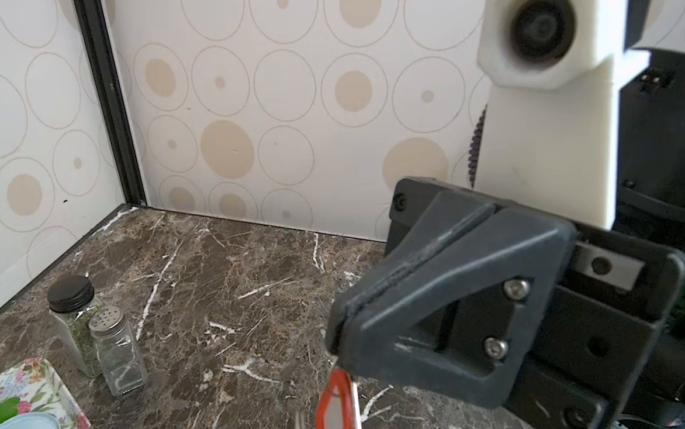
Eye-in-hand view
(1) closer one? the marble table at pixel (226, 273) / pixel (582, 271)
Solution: Pixel (582, 271) is the nearer one.
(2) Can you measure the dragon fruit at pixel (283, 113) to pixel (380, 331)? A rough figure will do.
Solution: I don't see the dragon fruit anywhere in the frame.
